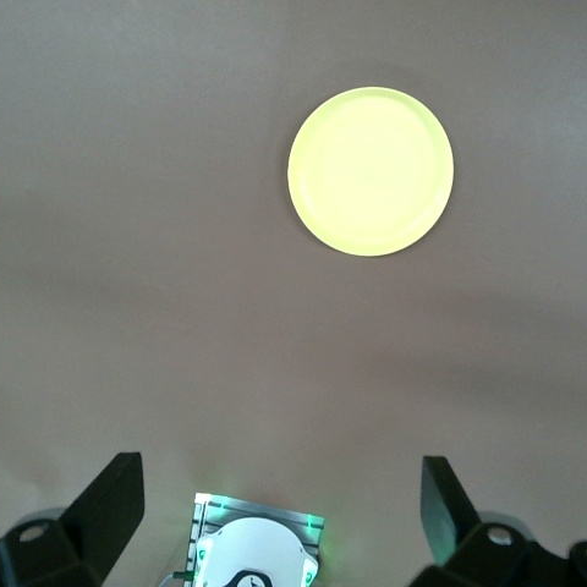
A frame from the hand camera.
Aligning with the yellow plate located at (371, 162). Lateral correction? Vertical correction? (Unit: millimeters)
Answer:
Right: 75 mm, up: 167 mm
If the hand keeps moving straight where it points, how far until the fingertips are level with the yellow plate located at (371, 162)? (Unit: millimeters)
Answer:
398 mm
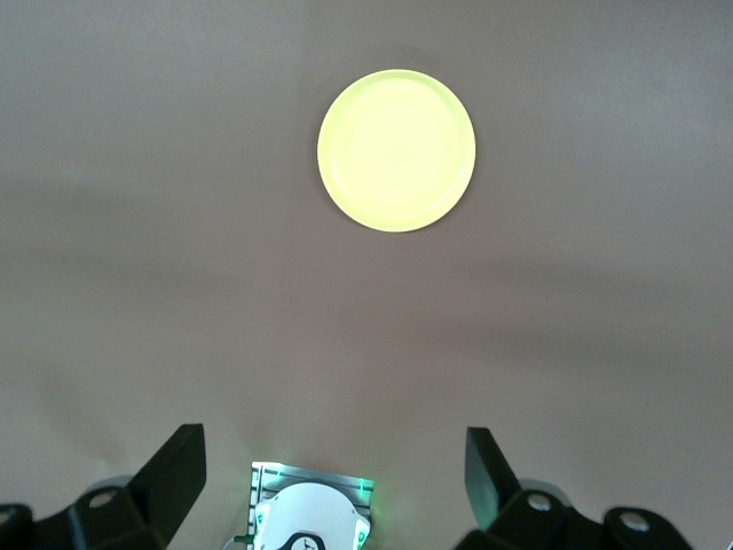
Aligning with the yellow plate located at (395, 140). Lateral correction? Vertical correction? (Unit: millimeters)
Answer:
Right: 46 mm, up: 179 mm
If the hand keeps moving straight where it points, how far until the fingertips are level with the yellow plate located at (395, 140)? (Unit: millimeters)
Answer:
387 mm
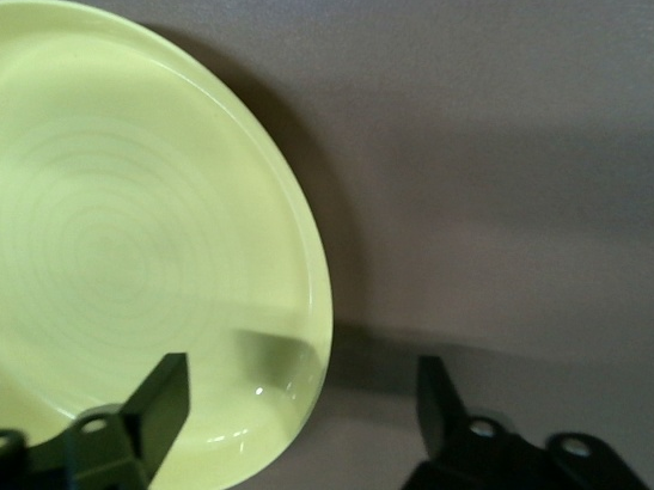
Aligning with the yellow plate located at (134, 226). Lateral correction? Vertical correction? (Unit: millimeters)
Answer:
Left: 62 mm, up: 51 mm
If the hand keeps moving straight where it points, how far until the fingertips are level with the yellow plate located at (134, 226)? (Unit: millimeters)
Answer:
9 mm
